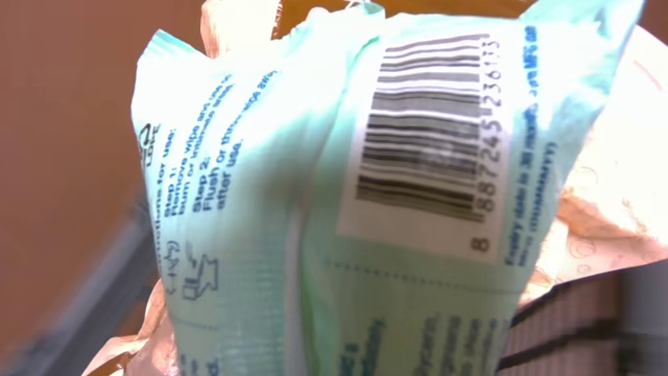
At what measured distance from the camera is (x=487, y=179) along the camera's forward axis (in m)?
0.061

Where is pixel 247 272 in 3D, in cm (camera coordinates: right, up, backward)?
(-1.6, -1.6, -6.4)

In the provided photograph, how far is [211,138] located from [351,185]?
3.4 cm

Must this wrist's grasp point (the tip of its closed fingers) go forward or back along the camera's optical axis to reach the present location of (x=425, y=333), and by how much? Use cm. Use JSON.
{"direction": "back", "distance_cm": 3.6}

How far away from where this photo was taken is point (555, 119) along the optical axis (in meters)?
0.062

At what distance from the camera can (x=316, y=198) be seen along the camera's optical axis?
65 millimetres

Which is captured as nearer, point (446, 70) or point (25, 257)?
point (446, 70)

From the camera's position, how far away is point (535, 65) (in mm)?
66

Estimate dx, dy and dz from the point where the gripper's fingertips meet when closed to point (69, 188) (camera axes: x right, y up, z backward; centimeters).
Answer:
(-24.4, 3.4, -21.5)

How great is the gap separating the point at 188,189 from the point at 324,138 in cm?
3.1

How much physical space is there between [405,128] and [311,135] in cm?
1.8

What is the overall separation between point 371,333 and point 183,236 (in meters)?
0.042

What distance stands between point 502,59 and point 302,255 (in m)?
0.056

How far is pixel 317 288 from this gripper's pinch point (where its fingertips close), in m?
0.036

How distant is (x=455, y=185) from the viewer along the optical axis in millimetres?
61

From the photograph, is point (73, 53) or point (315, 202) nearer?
point (315, 202)

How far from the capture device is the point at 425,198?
2.43 inches

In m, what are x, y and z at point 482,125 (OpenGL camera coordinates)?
(0.027, 0.012, -0.062)

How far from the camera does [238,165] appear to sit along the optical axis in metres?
0.068

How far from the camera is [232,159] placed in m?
0.069

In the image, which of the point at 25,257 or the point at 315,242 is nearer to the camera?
the point at 315,242

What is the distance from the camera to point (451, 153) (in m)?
0.062

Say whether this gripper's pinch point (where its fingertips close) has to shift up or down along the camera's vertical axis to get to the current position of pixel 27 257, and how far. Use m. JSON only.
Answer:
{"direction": "down", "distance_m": 0.026}

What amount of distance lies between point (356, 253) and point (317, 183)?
15 millimetres

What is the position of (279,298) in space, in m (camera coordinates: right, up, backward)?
(-0.010, -0.020, -0.064)
